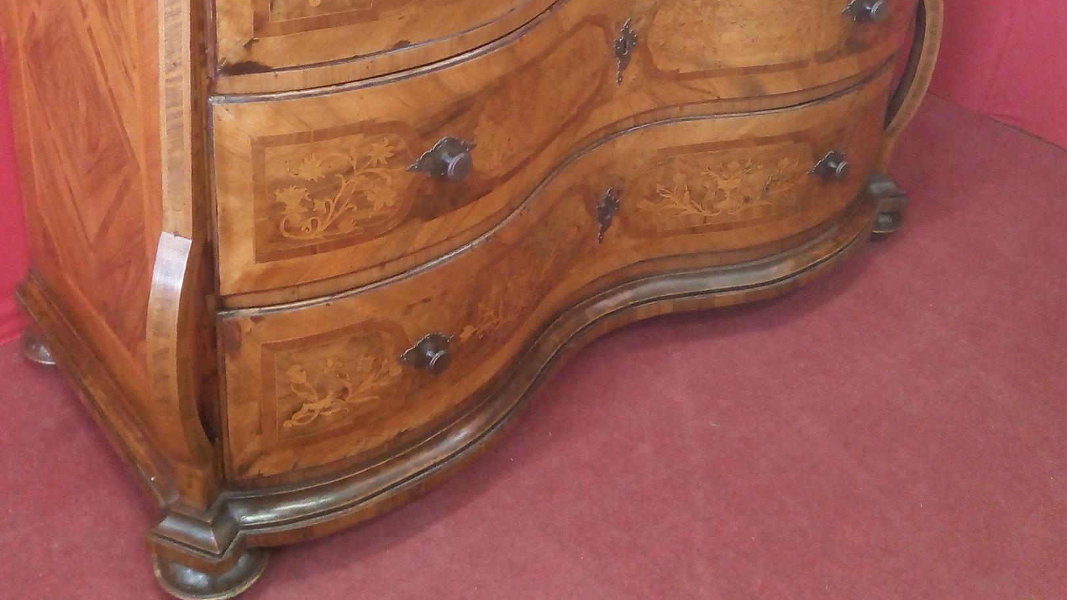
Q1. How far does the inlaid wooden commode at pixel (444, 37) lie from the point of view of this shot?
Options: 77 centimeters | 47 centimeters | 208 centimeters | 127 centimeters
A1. 208 centimeters

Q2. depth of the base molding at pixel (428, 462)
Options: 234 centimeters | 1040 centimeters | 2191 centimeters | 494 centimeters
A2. 234 centimeters

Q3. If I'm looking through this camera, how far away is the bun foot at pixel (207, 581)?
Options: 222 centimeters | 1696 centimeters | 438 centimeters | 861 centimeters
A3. 222 centimeters

